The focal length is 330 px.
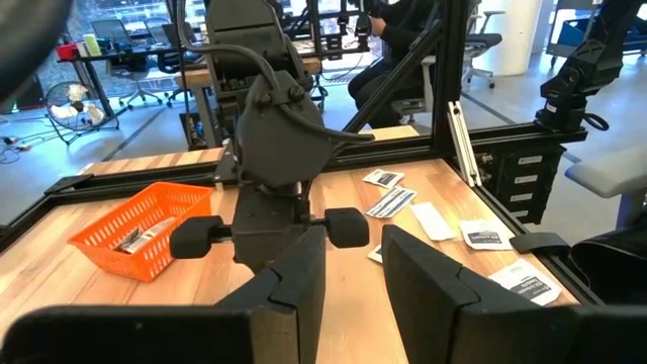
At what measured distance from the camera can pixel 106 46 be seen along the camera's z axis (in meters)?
3.82

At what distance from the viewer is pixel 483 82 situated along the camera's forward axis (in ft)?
12.68

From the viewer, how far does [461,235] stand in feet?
1.44

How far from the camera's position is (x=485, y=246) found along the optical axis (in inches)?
16.20

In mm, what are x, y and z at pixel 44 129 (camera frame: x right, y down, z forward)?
(-3174, -624, 3660)

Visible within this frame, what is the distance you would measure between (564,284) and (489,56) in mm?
4329

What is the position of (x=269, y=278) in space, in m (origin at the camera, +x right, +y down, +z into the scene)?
(-0.012, 0.020, 0.069)

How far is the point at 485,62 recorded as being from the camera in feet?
13.07

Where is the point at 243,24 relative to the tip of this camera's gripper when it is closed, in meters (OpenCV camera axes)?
(-0.075, -0.146, 0.148)

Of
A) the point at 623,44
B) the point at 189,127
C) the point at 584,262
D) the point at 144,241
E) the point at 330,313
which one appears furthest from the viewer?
the point at 189,127

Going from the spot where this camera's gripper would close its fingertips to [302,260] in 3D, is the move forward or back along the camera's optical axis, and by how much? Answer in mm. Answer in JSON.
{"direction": "back", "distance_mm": 31}

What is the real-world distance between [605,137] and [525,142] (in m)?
2.46

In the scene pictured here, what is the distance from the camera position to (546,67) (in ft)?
13.82

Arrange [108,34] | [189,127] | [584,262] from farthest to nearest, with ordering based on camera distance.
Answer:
[108,34] > [189,127] > [584,262]

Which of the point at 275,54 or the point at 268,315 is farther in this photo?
the point at 275,54

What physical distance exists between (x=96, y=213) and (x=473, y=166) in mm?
664

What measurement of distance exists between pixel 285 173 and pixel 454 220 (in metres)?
0.33

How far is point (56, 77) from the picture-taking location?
3702mm

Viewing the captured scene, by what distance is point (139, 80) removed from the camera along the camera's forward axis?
13.732ft

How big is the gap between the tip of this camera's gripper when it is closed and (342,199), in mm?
434

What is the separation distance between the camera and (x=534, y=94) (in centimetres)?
331.6

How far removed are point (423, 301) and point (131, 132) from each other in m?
4.23

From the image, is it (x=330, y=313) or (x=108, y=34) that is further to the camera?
(x=108, y=34)

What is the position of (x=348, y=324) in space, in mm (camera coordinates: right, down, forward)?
(23, 143, 336)

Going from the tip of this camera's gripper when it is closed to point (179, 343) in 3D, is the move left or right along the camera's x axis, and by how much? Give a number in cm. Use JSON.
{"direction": "left", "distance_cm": 2.6}

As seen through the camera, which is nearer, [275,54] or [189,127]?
[275,54]

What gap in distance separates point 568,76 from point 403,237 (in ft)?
2.19
